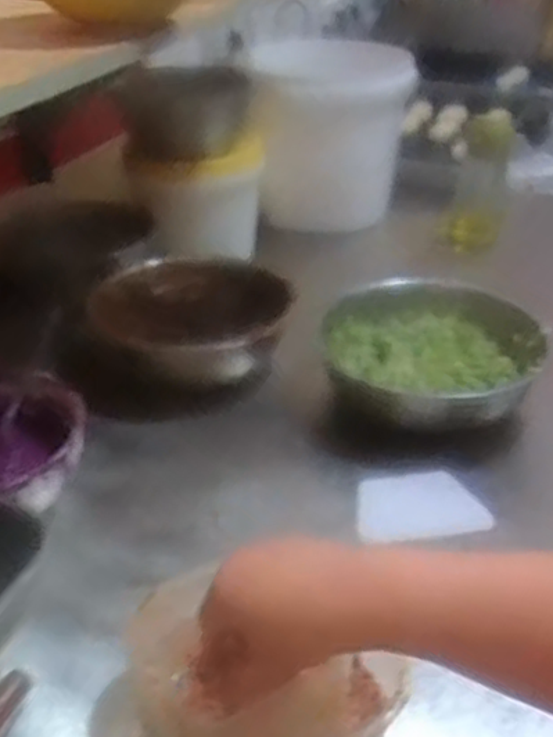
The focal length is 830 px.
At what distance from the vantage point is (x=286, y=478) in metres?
0.766

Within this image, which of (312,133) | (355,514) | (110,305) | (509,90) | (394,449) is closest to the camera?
(355,514)

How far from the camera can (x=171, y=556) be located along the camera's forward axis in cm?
68.2

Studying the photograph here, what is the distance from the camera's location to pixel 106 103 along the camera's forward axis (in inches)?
41.51

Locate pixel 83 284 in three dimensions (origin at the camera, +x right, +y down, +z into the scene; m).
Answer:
(-0.242, -0.105, 1.032)

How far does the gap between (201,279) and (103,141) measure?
0.263m

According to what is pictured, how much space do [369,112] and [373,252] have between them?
23.7cm

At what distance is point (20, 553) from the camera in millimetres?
481

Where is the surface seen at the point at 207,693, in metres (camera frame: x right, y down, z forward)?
(-0.041, 0.191, 0.494)

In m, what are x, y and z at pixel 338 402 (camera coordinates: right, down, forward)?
(0.063, 0.034, 0.837)

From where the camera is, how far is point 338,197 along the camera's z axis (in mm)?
1297

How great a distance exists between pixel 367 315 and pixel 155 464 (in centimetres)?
30.8

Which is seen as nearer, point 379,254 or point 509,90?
point 379,254

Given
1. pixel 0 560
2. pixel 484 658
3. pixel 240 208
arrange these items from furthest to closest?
pixel 240 208 → pixel 0 560 → pixel 484 658

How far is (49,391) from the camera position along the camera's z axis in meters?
0.766

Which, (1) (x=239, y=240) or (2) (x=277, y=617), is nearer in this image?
(2) (x=277, y=617)

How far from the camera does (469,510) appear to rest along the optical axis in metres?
0.724

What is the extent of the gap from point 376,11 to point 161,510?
2078 mm

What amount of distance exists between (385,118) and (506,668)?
0.955 m

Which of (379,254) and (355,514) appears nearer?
(355,514)

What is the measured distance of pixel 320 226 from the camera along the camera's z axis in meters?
1.338

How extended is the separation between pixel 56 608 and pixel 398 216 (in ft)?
2.857

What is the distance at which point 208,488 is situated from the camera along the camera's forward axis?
736 mm
